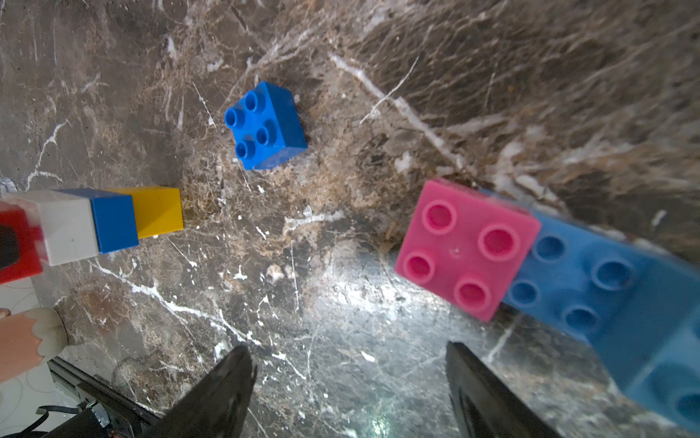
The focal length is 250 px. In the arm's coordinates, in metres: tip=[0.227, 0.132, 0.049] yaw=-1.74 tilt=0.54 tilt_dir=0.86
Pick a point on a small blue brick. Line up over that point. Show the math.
Small blue brick: pixel (579, 274)
Where the gripper would land: (386, 304)
Error right in the image ≈ 0.069 m
Error up in the image ≈ 0.037 m
Image right, in the arm's axes = (cos(yaw), sin(yaw)) = (cos(-1.74), sin(-1.74)) = (-0.168, -0.986)
Image up, in the arm's axes = (-sin(yaw), cos(yaw)) = (0.986, -0.168)
Move = error right · image right + error up · image up = 0.069 · (-0.168, -0.986) + 0.037 · (0.986, -0.168) = (0.025, -0.074) m
Goal = tip + move = (0.227, 0.132) + (0.025, -0.074) = (0.252, 0.058) m
Length of the move = √(0.025² + (-0.074)²) = 0.078 m
Already lined up (within 0.02 m)? 0.078 ≥ 0.02, so no
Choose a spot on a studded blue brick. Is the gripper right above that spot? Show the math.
Studded blue brick: pixel (263, 122)
Where the gripper would land: (386, 304)
Error right in the image ≈ -0.060 m
Error up in the image ≈ 0.087 m
Image right, in the arm's axes = (cos(yaw), sin(yaw)) = (cos(-1.74), sin(-1.74)) = (-0.168, -0.986)
Image up, in the arm's axes = (-sin(yaw), cos(yaw)) = (0.986, -0.168)
Move = error right · image right + error up · image up = -0.060 · (-0.168, -0.986) + 0.087 · (0.986, -0.168) = (0.096, 0.045) m
Goal = tip + move = (0.227, 0.132) + (0.096, 0.045) = (0.323, 0.177) m
Length of the move = √(0.096² + 0.045²) = 0.106 m
Lined up (within 0.02 m)? 0.106 ≥ 0.02, so no
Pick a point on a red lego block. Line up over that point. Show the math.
Red lego block: pixel (470, 236)
Where the gripper would land: (386, 304)
Error right in the image ≈ 0.037 m
Error up in the image ≈ 0.049 m
Image right, in the arm's axes = (cos(yaw), sin(yaw)) = (cos(-1.74), sin(-1.74)) = (-0.168, -0.986)
Image up, in the arm's axes = (-sin(yaw), cos(yaw)) = (0.986, -0.168)
Move = error right · image right + error up · image up = 0.037 · (-0.168, -0.986) + 0.049 · (0.986, -0.168) = (0.042, -0.045) m
Goal = tip + move = (0.227, 0.132) + (0.042, -0.045) = (0.269, 0.087) m
Length of the move = √(0.042² + (-0.045)²) = 0.062 m
Already lined up (within 0.02 m)? 0.062 ≥ 0.02, so no
